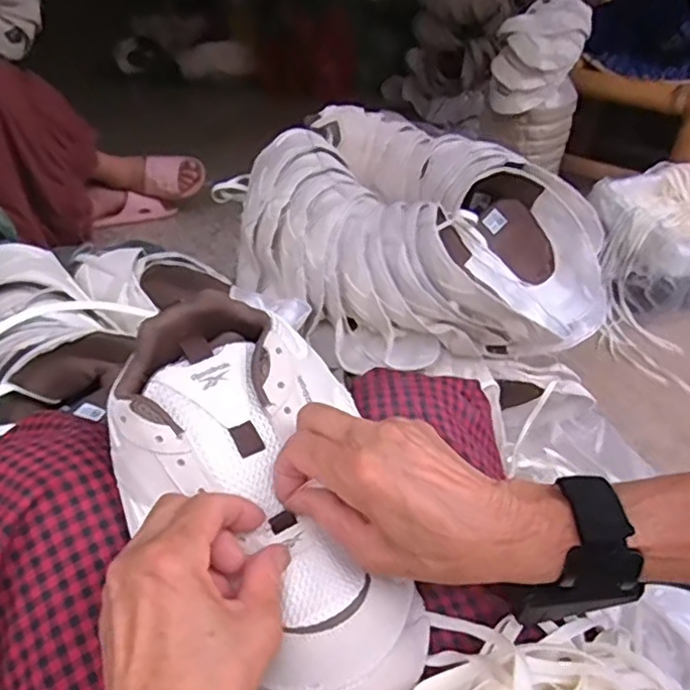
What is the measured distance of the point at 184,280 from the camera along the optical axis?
852 millimetres

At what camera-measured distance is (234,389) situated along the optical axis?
380 mm

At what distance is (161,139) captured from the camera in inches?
82.99

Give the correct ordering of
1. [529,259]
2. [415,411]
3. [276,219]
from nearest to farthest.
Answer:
[415,411], [276,219], [529,259]

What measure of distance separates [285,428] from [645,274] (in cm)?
110.7

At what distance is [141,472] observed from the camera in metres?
0.353

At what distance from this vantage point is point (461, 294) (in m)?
0.761

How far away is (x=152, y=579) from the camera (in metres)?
0.266

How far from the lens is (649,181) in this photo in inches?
57.34

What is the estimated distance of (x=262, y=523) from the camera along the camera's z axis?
0.346m

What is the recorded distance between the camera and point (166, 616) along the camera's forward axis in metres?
0.261

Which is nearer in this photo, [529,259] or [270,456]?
[270,456]

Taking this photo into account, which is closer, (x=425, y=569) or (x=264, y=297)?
(x=425, y=569)

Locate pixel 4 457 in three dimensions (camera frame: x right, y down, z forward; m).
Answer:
(-0.205, 0.068, 0.384)

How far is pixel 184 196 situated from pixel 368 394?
46.59 inches

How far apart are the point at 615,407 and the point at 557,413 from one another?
123 millimetres

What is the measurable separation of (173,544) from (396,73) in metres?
2.384

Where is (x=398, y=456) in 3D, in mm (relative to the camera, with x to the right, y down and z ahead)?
(26, 56, 320)

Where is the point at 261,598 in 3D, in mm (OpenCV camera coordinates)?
(-41, 123, 306)

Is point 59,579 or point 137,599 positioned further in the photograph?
point 59,579

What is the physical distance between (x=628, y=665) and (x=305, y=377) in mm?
251

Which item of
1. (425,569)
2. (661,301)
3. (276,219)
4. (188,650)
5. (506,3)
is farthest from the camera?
(506,3)

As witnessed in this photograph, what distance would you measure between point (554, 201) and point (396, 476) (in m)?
0.702
